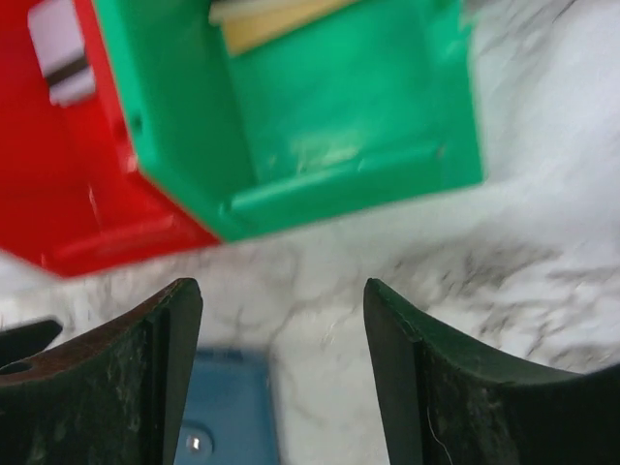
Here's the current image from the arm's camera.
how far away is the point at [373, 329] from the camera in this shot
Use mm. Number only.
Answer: 135
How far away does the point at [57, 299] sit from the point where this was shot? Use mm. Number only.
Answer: 302
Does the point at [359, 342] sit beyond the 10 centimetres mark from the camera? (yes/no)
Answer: Yes.
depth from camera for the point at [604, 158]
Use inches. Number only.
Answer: 7.0
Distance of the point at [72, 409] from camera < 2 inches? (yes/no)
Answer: No.
